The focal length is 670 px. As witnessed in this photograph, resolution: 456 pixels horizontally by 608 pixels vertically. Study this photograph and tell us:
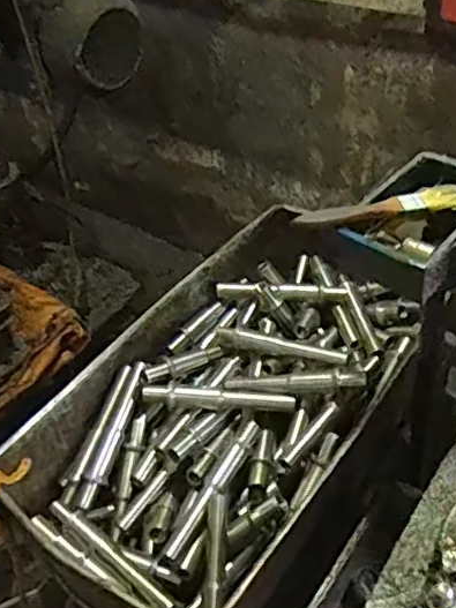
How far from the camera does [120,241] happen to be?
225.3 centimetres

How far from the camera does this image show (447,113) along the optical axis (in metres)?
1.337

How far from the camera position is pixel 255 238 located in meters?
1.042

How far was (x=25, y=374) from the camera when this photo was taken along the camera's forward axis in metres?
1.240

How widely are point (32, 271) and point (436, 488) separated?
3.370 ft

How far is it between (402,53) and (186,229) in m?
1.010

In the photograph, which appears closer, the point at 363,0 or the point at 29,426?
the point at 29,426

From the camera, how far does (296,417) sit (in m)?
0.809

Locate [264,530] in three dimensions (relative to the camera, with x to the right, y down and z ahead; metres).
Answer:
(0.040, 0.248, 0.739)

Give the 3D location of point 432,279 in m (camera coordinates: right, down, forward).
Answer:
(0.174, -0.021, 0.568)

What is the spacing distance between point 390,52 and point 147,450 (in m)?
0.934

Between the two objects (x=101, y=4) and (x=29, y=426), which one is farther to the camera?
(x=101, y=4)

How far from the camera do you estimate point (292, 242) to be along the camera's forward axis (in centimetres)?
105.2

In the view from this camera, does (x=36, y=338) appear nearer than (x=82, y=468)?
No

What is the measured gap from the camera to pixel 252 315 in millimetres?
969

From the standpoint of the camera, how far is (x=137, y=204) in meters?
2.172

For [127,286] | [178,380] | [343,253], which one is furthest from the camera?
[127,286]

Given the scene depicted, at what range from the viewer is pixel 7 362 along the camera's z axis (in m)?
1.225

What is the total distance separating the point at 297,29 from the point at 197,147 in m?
0.541

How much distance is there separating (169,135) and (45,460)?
132.7 centimetres

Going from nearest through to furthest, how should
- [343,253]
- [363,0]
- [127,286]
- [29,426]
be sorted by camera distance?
[29,426] < [343,253] < [363,0] < [127,286]

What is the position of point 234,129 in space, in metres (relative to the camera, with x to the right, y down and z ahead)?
(0.019, -0.468, 1.782)

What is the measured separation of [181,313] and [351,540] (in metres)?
0.380
